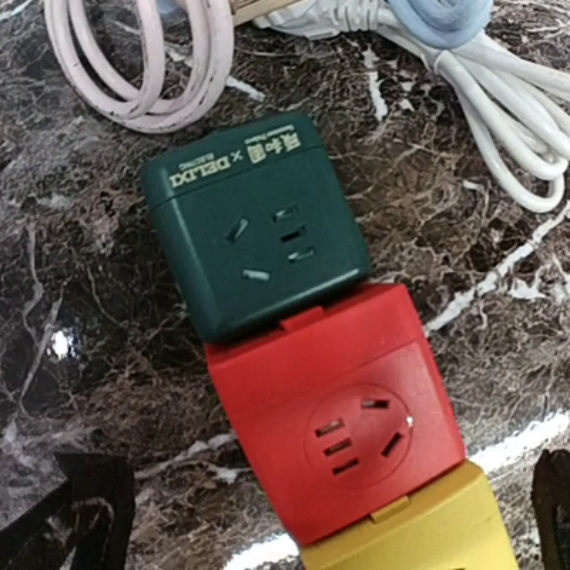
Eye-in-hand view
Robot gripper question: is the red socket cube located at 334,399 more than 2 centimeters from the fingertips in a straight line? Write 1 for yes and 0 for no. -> 1
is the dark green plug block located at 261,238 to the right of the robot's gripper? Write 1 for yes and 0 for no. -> 0
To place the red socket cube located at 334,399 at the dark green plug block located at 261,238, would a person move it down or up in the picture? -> up
